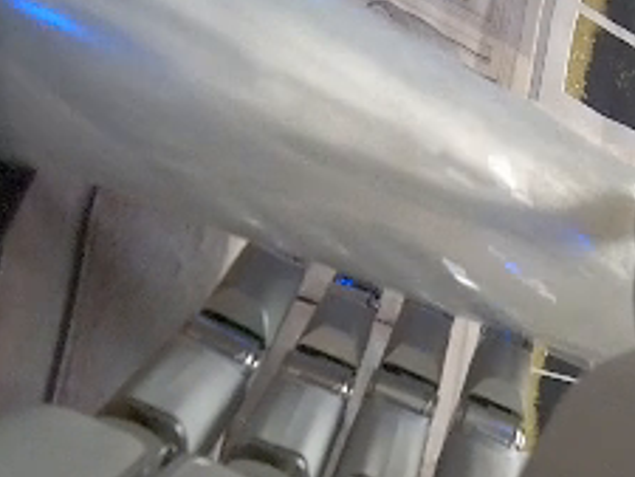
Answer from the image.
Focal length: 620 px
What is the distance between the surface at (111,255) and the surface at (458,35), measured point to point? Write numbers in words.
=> thirty-five centimetres
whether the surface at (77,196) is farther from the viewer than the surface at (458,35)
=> no
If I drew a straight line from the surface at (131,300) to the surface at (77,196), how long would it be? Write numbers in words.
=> seven centimetres
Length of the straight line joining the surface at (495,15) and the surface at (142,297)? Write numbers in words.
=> thirty-nine centimetres
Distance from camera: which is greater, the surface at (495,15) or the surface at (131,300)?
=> the surface at (495,15)
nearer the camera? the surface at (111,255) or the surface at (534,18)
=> the surface at (111,255)
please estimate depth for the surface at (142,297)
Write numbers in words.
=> forty-nine centimetres
